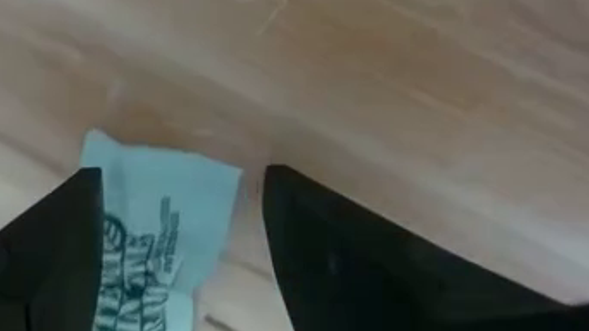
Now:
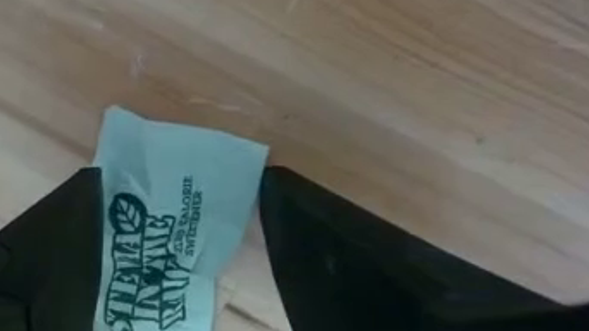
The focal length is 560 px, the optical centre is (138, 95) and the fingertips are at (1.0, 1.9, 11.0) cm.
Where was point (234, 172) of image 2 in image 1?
[209, 194]
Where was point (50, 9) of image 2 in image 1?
[32, 39]
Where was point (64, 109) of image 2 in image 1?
[46, 133]
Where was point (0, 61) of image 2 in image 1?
out of view
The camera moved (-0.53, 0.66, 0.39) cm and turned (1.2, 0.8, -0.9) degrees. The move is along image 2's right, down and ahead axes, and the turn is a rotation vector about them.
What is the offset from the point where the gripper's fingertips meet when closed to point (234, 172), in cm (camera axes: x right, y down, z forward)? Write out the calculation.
In image 1: (209, 194)
Lens distortion: small
Corrected for the turn = (209, 194) rotated by (-1.2, -0.8, 0.9) degrees = (200, 207)
Shift in y = 207 - 172 = 35 px
Pixels from centre = 207 - 95 = 112 px
Depth = (focal length × move down - pixels from centre × move ahead) / shift = (560 × 0.66 - 112 × 0.39) / 35 = (369.6 - 43.68) / 35 = 325.92 / 35 = 9.3 cm
Right of the camera = (x - centre x) × depth / focal length = (234 - 138) × 9.3 / 560 = 1.6 cm
Down from the camera = (y - centre y) × depth / focal length = (172 - 95) × 9.3 / 560 = 1.3 cm
From the fingertips = (right, down, depth) - fingertips = (1.6, 1.3, 9.3) - (1.0, 1.9, 11.0) = (0.6, -0.6, -1.7) cm
Between the fingers? maybe
